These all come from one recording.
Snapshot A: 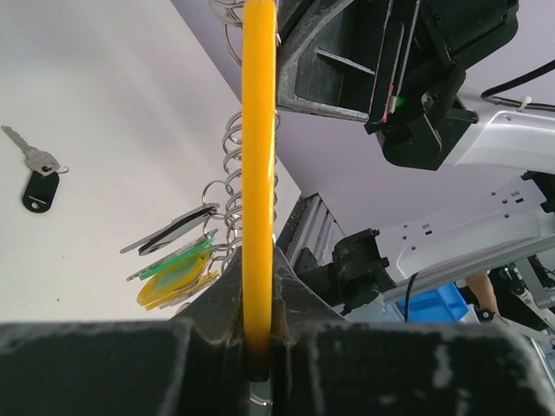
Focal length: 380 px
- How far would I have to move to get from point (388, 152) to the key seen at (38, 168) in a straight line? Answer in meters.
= 0.299
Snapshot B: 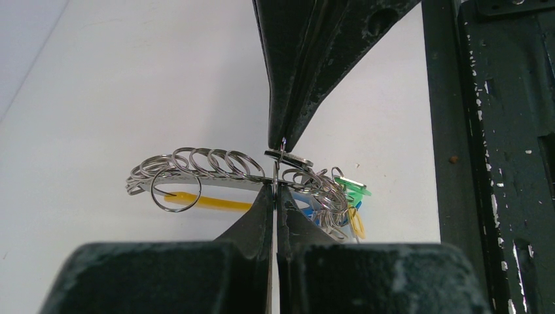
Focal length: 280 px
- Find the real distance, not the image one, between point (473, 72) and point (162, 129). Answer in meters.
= 0.370
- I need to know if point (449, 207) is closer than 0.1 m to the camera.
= No.
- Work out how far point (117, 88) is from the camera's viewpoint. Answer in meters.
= 0.444
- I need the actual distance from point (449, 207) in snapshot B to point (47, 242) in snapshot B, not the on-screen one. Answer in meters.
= 0.469
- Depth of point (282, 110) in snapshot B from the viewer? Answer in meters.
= 0.112
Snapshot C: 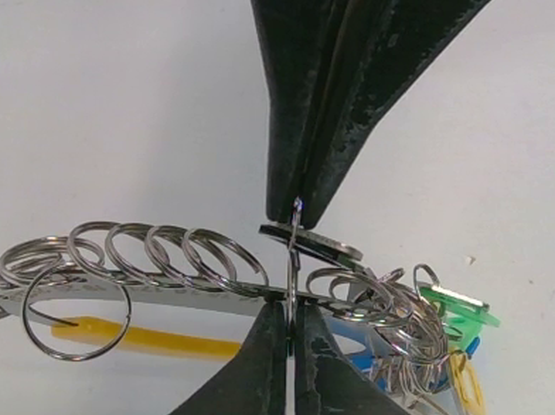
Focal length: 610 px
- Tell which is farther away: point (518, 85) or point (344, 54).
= point (518, 85)
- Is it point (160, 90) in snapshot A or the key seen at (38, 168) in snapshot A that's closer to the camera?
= key seen at (38, 168) in snapshot A
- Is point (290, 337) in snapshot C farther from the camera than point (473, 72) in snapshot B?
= No.
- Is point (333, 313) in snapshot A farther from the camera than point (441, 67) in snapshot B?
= No.
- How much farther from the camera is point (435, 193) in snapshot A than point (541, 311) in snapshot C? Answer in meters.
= 0.523
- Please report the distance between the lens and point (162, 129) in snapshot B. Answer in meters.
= 0.380
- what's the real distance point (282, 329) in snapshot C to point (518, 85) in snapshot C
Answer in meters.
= 0.238
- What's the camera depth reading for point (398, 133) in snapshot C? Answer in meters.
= 0.319
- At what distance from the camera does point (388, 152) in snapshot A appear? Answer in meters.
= 0.308
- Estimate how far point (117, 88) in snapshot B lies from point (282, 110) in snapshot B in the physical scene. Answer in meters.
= 0.431
